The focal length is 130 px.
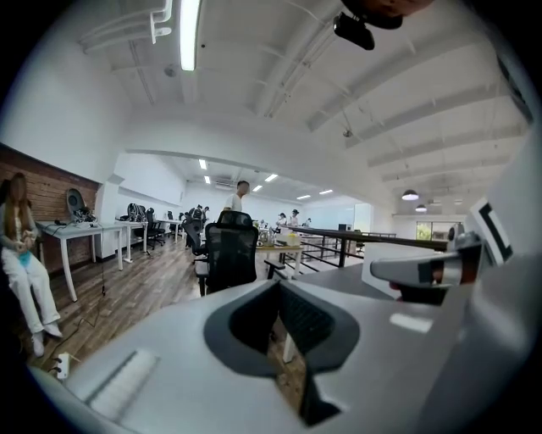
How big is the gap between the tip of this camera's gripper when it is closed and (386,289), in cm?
75.4

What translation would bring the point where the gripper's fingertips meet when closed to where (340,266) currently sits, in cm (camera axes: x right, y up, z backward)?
(78.6, -56.0, -129.1)

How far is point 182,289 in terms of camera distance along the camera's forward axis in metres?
1.454

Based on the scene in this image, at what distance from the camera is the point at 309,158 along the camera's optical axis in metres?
3.113

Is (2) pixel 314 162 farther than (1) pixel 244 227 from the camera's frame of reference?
Yes

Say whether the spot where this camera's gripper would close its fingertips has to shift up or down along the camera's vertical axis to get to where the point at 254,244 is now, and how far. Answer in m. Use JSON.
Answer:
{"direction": "down", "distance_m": 0.240}

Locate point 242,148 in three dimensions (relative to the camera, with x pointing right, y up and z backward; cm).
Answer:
(-66.5, 136.4, -236.1)

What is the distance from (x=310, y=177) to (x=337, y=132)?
1647 millimetres

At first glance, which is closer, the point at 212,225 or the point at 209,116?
the point at 212,225

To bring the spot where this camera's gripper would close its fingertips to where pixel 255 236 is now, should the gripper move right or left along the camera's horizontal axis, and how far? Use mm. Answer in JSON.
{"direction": "left", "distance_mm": 220}

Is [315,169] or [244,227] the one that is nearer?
[244,227]

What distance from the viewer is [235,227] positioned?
1.221 metres

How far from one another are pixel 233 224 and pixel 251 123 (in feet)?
8.034

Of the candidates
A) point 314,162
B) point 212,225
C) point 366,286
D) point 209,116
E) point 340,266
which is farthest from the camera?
point 314,162

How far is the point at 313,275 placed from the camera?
0.764m

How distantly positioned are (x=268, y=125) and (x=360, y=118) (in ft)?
7.706

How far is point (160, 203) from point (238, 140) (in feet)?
12.905

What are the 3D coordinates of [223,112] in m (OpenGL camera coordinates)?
(-1.108, 2.199, -2.149)

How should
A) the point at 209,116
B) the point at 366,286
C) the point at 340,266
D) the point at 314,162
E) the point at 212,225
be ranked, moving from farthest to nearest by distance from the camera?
the point at 314,162 → the point at 209,116 → the point at 340,266 → the point at 212,225 → the point at 366,286

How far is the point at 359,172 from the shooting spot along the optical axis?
4.191 meters

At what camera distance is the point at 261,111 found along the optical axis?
2367 millimetres

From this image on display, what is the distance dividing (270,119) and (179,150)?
2.127 metres

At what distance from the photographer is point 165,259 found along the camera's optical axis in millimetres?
2269

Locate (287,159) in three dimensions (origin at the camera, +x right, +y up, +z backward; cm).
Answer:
(27.6, 131.3, -281.6)

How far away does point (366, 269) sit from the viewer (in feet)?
2.137

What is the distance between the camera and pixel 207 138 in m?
2.060

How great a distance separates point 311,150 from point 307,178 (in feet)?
2.763
